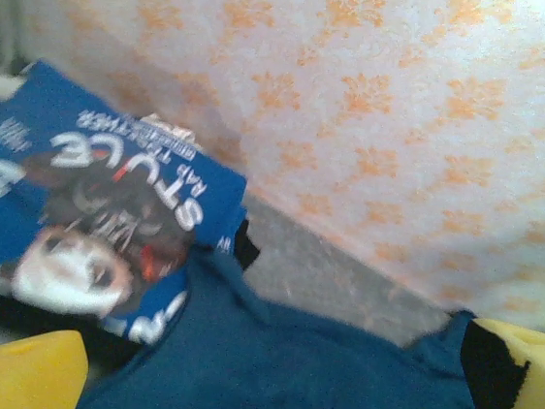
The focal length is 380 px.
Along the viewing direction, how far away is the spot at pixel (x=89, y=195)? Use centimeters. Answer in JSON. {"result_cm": 33.8}
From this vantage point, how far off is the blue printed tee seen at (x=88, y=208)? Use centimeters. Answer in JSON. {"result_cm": 33.0}
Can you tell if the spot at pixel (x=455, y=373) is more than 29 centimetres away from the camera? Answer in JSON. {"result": true}
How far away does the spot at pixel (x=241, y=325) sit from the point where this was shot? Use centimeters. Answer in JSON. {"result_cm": 39.7}
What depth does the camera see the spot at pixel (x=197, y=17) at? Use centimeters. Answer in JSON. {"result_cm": 35.5}
